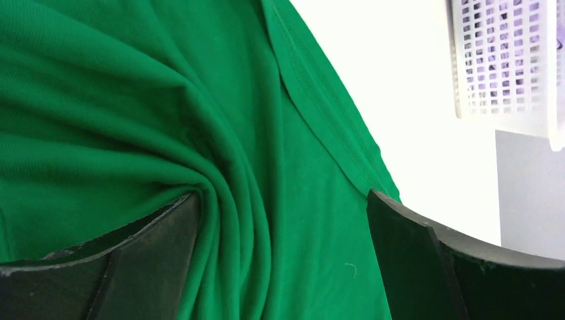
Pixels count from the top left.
- is the spot at (70, 168) nearer to camera compared to the spot at (433, 147)
- yes
- is the spot at (108, 204) nearer to camera compared to the spot at (353, 301)
- yes
- is the spot at (382, 265) nearer to camera compared to the spot at (184, 106)
- yes
- From the viewpoint of this shot, is the spot at (512, 152) under 100cm away?
- yes
